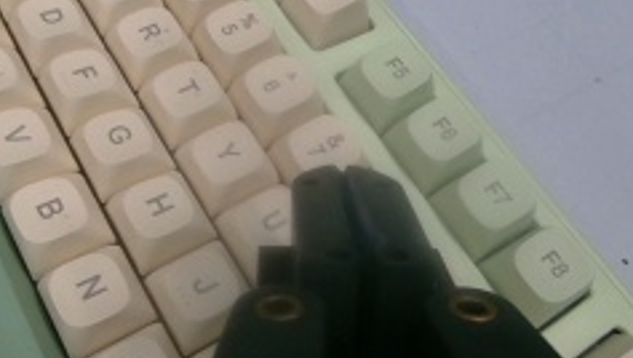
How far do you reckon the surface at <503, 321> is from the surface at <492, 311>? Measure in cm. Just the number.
0.2

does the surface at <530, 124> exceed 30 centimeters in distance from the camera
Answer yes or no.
No

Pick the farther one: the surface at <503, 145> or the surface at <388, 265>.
surface at <503, 145>

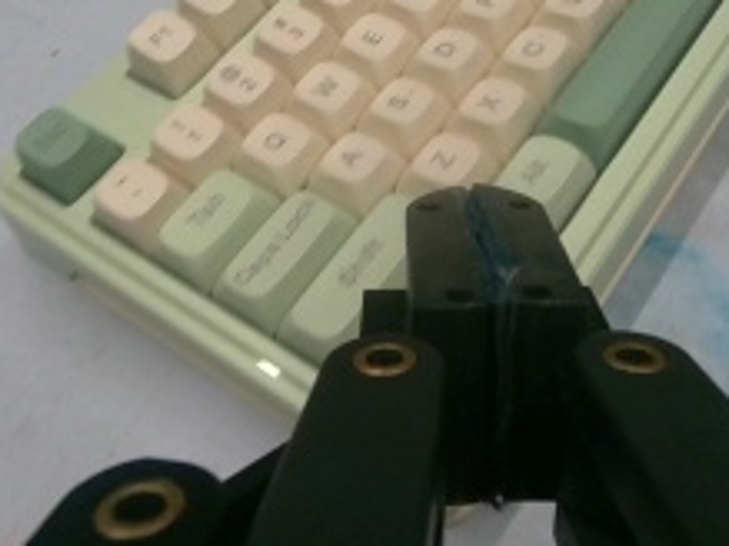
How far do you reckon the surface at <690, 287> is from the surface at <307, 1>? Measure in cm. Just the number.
12.0

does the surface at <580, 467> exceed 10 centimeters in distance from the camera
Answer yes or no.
No

